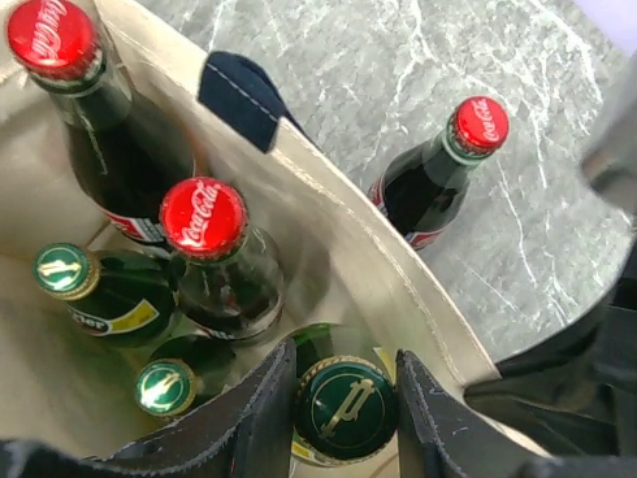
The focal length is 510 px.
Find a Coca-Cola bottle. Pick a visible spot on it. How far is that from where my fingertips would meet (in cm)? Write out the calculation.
Where the fingertips would meet: pixel (349, 360), depth ≈ 14.9 cm
Coca-Cola bottle: pixel (130, 153), depth ≈ 23.1 cm
Ahead = object depth − fingertip depth = 23.1 − 14.9 = 8.2 cm
Right of the fingertips ≈ -10.4 cm
Down from the fingertips ≈ -8.4 cm
Straight-line distance = √(ahead² + right² + down²) = √(8.2² + (-10.4)² + (-8.4)²) = 15.7 cm
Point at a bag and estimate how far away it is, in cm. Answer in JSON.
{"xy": [35, 381], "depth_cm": 26.3}
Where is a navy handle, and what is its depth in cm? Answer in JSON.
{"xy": [237, 91], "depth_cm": 20.3}
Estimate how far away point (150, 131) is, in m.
0.234
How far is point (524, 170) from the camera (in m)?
0.517
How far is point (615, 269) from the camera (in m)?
0.522
